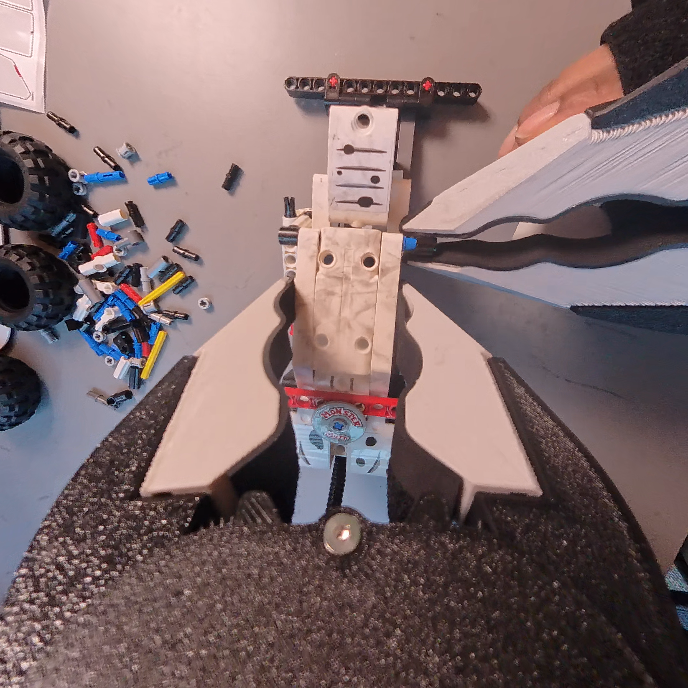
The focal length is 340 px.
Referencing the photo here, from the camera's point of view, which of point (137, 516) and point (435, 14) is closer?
point (137, 516)

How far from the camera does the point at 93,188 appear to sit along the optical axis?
0.704ft

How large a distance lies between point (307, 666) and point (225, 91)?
24.4 centimetres

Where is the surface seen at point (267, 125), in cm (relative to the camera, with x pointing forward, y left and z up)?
(19.0, 4.5, 12.9)

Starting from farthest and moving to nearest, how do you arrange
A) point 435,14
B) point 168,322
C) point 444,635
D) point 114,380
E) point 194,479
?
1. point 114,380
2. point 168,322
3. point 435,14
4. point 194,479
5. point 444,635

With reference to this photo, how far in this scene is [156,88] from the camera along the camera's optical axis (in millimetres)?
192

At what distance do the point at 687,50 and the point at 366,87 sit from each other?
134 millimetres

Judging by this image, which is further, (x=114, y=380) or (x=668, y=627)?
(x=114, y=380)

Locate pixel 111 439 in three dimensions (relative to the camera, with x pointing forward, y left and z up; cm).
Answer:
(7.3, 4.8, -1.9)

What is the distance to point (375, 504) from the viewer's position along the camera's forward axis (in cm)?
25.2

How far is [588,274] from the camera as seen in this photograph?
0.110 m

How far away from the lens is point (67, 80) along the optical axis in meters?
0.197

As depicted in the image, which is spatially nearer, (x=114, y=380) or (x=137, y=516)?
(x=137, y=516)

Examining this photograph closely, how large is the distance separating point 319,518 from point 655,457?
22.8cm

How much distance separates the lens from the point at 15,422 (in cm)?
25.0

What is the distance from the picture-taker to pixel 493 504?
0.062 meters

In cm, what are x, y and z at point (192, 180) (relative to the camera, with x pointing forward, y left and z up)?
(20.5, 9.4, 10.3)

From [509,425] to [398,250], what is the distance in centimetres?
7.3

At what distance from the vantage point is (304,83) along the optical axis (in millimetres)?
175

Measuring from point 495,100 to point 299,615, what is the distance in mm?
226

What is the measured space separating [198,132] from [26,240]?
5.71 inches

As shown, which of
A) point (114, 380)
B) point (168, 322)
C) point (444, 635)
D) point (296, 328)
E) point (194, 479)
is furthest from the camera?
point (114, 380)

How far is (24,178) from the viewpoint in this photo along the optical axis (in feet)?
0.629
